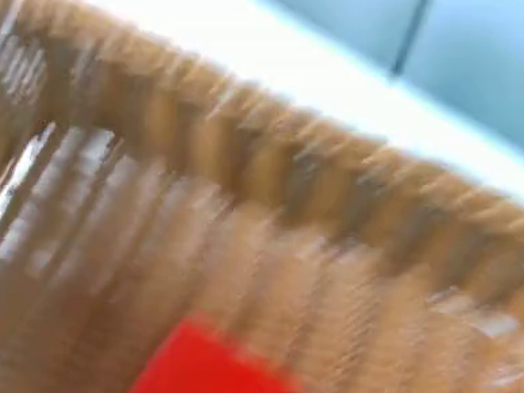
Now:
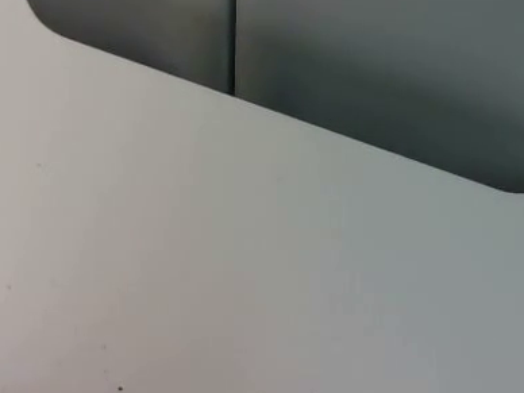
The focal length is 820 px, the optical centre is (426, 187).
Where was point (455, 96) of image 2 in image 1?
out of view
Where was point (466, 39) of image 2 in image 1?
out of view
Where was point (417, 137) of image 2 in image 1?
out of view
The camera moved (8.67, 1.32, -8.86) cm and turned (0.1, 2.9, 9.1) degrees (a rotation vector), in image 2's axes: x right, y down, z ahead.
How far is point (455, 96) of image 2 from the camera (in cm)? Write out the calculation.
In image 1: out of view, so can't triangulate
Depth by eye ≈ 60.0 cm
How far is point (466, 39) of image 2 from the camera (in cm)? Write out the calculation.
In image 1: out of view, so can't triangulate
Depth by eye ≈ 54.7 cm
